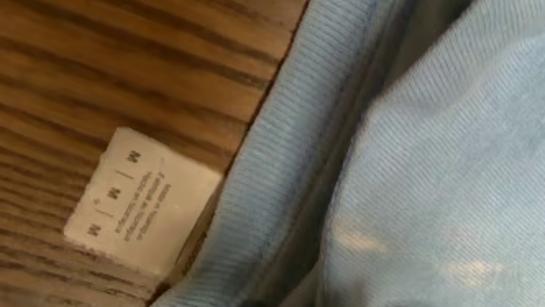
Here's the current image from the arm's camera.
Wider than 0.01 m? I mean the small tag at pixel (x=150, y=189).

yes

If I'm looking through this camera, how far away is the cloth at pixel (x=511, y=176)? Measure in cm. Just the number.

11.1

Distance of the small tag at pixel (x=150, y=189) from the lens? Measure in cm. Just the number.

11.1

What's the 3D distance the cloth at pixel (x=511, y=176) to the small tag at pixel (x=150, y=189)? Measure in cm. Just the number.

7.5

